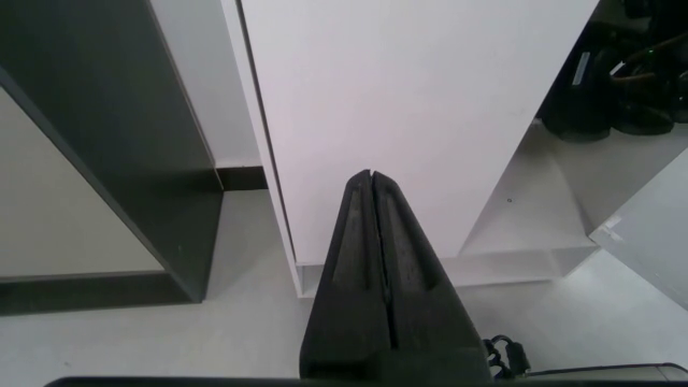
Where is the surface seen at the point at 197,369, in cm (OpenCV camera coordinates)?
(-24.5, 28.9, 59.3)

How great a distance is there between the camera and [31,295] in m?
0.584

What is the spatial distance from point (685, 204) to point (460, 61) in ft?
1.329

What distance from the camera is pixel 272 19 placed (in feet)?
0.823

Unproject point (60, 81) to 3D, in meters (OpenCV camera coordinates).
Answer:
(-0.263, -0.110, 0.327)

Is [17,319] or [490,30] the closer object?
[490,30]

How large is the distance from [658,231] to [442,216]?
318 millimetres

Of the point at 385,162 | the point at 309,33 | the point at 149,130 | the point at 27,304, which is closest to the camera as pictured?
the point at 309,33

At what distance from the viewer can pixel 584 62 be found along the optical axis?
443mm

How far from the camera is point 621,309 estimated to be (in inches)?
26.66

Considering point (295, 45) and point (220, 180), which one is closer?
point (295, 45)

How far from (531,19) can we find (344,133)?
17.7 centimetres

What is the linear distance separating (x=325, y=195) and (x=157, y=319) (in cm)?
44.7

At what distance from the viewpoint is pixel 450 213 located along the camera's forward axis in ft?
1.509

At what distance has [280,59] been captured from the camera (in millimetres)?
275

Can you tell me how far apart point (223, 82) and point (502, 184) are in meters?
0.528

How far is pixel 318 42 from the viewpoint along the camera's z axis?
26.8 centimetres

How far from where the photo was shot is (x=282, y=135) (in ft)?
1.095

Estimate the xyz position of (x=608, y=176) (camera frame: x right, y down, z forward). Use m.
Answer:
(0.421, -0.034, 0.548)

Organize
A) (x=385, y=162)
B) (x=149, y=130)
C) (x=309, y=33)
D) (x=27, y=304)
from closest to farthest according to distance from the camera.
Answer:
(x=309, y=33)
(x=385, y=162)
(x=149, y=130)
(x=27, y=304)

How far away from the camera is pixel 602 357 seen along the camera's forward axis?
2.076 feet

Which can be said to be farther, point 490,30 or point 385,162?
point 385,162

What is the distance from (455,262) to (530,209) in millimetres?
169
